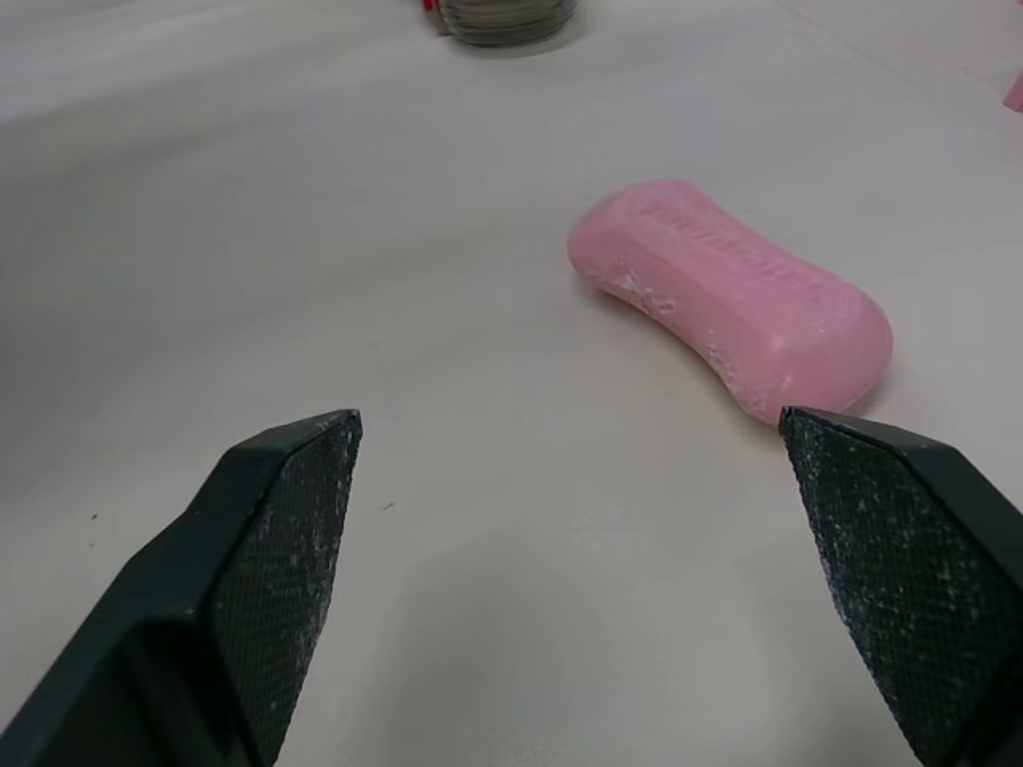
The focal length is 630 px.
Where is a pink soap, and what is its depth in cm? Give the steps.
Location: (728, 294)
Opposite edges: (609, 196), (863, 398)
Size in the image = sqrt((863 - 609)^2 + (398 - 196)^2) = 325 px
True size ≈ 8.5 cm
Depth = focal length * true size / size in the image = 630 * 8.5 / 325 = 16.5 cm
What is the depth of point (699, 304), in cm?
15.5
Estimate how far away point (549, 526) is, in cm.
13.4
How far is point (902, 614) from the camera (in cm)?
7.1
